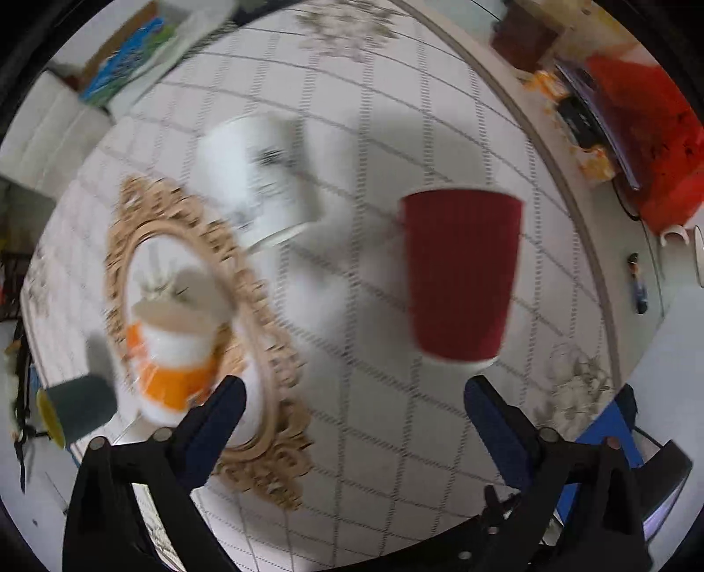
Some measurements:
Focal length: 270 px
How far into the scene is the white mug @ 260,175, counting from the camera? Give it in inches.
approx. 6.0 inches
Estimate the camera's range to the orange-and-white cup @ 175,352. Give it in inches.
approx. 6.0 inches
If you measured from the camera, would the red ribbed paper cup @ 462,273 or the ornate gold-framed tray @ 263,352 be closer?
the red ribbed paper cup
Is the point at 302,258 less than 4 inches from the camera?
nope
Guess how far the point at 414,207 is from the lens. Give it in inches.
approx. 6.0 inches
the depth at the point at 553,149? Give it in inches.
approx. 7.8 inches
